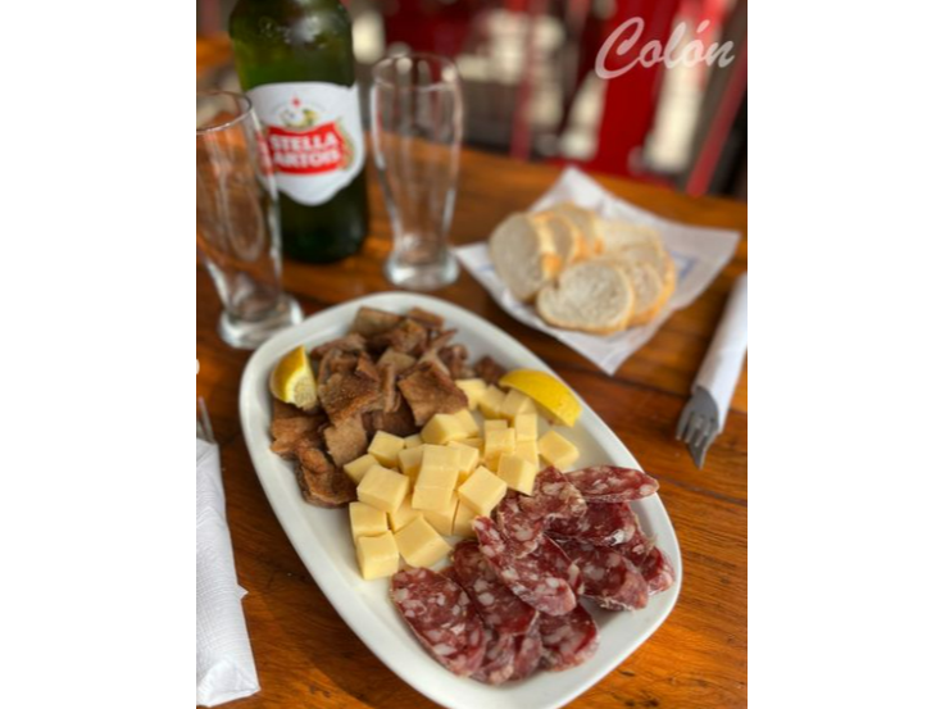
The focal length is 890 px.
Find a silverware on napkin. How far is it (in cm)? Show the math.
Location: (718, 378)
Opposite edges: (693, 458), (746, 273)
Size in the image = √((746 - 693)² + (458 - 273)²) = 192 px
True size ≈ 11.4 cm
Depth = focal length · true size / size in the image = 890 · 11.4 / 192 = 52.8 cm
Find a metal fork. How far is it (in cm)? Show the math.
Location: (699, 426)
Opposite edges: (696, 466), (703, 389)
Size in the image = √((703 - 696)² + (466 - 389)²) = 77 px
True size ≈ 4.5 cm
Depth = focal length · true size / size in the image = 890 · 4.5 / 77 = 52.0 cm
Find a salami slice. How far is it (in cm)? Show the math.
Location: (441, 619)
Opposite edges: (404, 571), (478, 669)
Size in the image = √((478 - 404)² + (669 - 571)²) = 123 px
True size ≈ 5.7 cm
Depth = focal length · true size / size in the image = 890 · 5.7 / 123 = 41.2 cm
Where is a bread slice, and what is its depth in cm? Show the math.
Location: (589, 299)
Opposite edges: (537, 304), (635, 295)
Size in the image = √((635 - 537)² + (304 - 295)²) = 98 px
True size ≈ 6.3 cm
Depth = focal length · true size / size in the image = 890 · 6.3 / 98 = 57.2 cm
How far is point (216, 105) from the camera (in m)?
0.52
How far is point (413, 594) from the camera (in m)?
0.42
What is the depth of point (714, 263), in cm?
63.5
